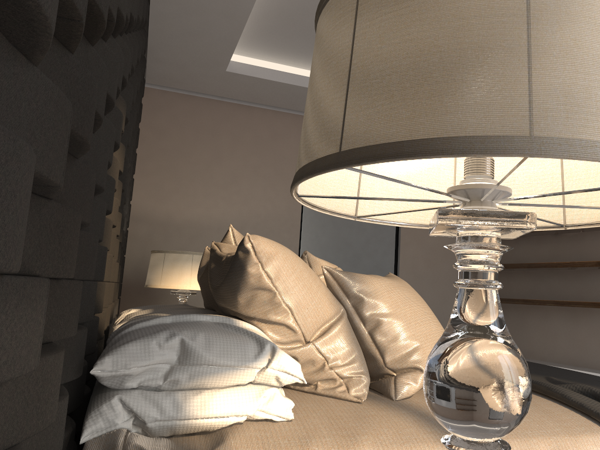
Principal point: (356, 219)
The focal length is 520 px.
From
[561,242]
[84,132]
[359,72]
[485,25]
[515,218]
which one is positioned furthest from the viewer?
[561,242]

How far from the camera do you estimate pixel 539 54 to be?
431 mm

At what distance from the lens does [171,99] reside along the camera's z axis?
429 centimetres

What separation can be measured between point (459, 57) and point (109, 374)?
0.95 m

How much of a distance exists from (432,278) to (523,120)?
15.4ft

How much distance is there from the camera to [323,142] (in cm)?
52

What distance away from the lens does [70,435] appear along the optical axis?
1030 millimetres

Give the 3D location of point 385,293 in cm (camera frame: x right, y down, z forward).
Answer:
(9, 23, 161)

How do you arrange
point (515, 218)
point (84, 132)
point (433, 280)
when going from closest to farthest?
point (515, 218), point (84, 132), point (433, 280)

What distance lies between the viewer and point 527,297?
194 inches

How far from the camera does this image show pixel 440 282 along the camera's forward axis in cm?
506

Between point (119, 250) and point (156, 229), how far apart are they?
144 centimetres

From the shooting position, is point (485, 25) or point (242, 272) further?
point (242, 272)

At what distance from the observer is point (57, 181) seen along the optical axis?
56 centimetres

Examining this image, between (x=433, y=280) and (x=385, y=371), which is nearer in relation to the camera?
(x=385, y=371)

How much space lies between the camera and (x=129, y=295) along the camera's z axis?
4004 mm

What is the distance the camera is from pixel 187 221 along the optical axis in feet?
13.9

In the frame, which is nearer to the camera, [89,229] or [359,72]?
[359,72]

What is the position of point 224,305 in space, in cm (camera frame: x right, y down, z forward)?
(-38, 25, 148)

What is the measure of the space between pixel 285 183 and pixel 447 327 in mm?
4062

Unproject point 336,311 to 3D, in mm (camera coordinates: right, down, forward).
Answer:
(-61, 270, 1522)

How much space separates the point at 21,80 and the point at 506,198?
53cm

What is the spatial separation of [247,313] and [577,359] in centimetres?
383
